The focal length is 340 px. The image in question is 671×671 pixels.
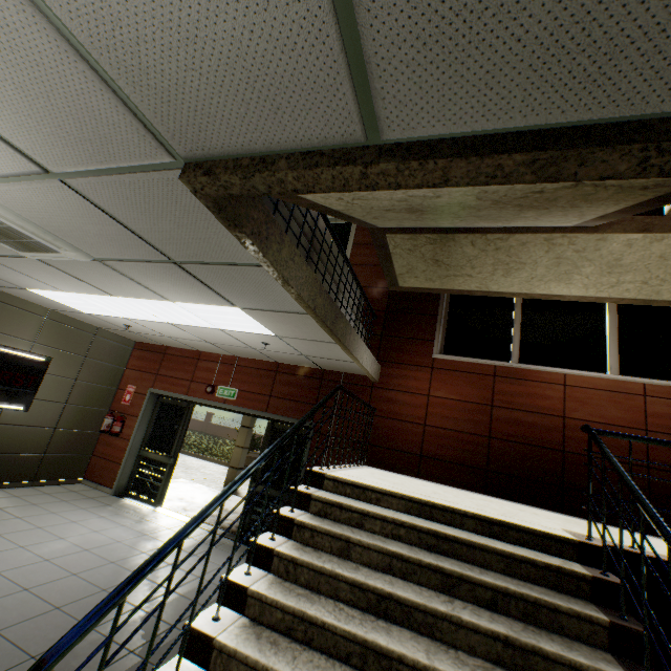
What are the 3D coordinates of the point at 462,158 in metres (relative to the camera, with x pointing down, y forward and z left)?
(-0.65, 1.23, -0.47)

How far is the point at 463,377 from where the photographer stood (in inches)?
225

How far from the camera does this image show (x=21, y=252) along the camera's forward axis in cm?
339

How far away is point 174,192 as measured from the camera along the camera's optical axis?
6.41 ft

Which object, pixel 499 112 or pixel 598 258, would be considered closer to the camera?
pixel 499 112

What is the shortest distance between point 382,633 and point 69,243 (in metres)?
3.95

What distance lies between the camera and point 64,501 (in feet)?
19.9

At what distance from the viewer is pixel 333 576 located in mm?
2418

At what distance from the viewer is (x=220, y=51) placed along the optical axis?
113cm

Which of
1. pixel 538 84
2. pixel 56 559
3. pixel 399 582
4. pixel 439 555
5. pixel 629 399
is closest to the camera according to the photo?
pixel 538 84

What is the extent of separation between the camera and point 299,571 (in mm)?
2521

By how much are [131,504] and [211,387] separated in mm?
2718

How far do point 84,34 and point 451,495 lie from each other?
15.4 feet

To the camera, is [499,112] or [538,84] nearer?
[538,84]

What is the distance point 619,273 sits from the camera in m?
4.65

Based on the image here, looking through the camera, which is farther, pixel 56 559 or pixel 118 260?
pixel 56 559

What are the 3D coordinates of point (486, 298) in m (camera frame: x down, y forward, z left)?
(-0.69, 6.23, -2.82)

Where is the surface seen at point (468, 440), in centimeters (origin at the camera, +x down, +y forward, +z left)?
(169, 539, -213)

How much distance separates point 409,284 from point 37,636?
20.6ft

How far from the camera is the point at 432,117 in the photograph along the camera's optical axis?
1.20m

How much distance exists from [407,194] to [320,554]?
2806mm

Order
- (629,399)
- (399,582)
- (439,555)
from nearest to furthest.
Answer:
(399,582) → (439,555) → (629,399)

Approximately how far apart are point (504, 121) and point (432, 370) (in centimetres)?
509
